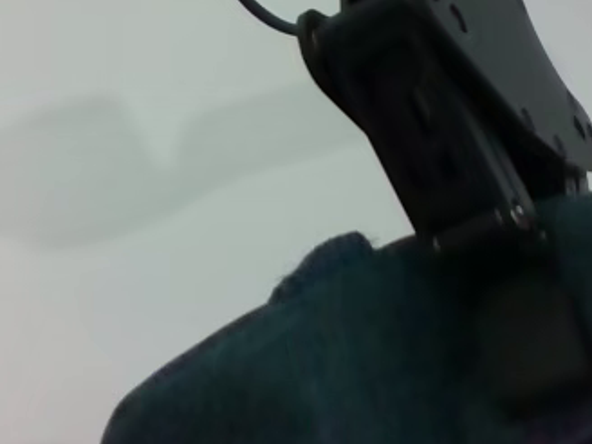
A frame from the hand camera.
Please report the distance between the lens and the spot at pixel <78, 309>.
20.0 in
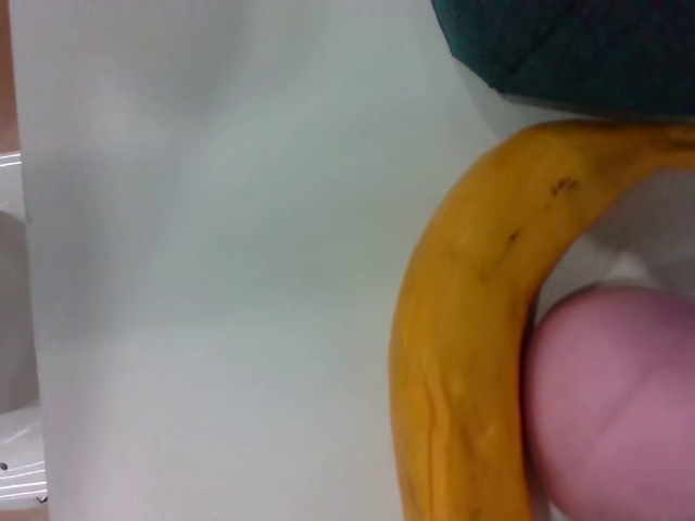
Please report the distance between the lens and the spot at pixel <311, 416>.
8.4 in
